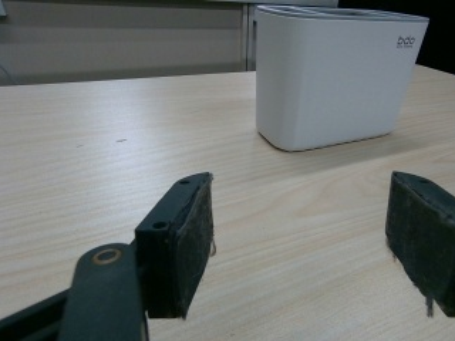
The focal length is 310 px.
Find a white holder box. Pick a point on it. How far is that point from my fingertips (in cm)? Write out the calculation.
Where the fingertips would meet: pixel (304, 187), depth: about 11.2 cm
White holder box: pixel (337, 53), depth: about 23.6 cm
Ahead = object depth - fingertip depth = 23.6 - 11.2 = 12.4 cm
Right of the fingertips: about 3.8 cm
Down from the fingertips: about -9.6 cm
Straight-line distance = sqrt(ahead^2 + right^2 + down^2) = sqrt(12.4^2 + 3.8^2 + (-9.6)^2) = 16.1 cm
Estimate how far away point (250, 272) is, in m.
0.159
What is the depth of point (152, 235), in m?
0.067
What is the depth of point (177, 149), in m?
0.265
